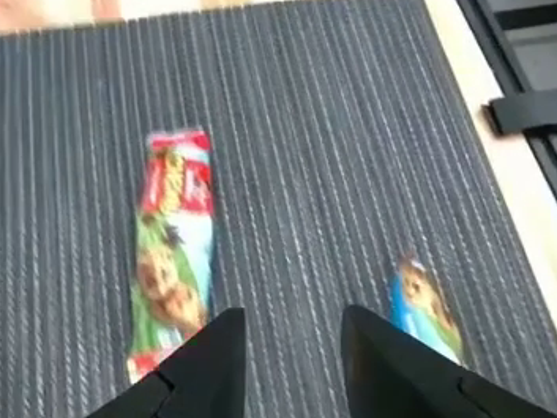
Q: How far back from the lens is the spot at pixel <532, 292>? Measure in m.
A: Around 0.29 m.
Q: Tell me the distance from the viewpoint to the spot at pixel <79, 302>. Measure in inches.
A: Roughly 11 in.
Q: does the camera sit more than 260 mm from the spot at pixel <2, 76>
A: yes
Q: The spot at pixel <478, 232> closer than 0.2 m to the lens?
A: no
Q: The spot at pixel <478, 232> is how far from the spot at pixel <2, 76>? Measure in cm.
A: Somewhere around 31 cm.
